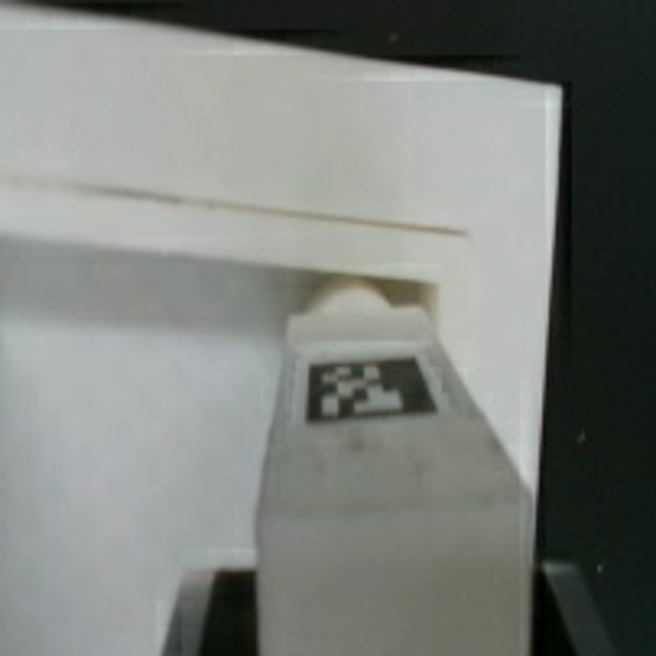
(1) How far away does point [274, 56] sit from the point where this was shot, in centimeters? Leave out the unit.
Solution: 11.9
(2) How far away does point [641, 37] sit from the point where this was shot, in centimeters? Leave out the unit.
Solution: 14.8
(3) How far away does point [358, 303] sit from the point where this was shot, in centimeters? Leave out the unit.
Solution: 13.0
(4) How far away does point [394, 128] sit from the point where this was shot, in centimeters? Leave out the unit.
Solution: 12.1
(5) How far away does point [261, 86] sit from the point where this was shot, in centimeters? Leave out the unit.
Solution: 11.9
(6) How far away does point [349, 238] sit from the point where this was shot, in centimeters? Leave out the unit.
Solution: 12.3
